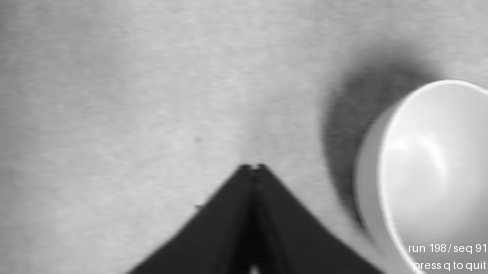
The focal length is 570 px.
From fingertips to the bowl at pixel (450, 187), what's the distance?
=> 28.5 centimetres.
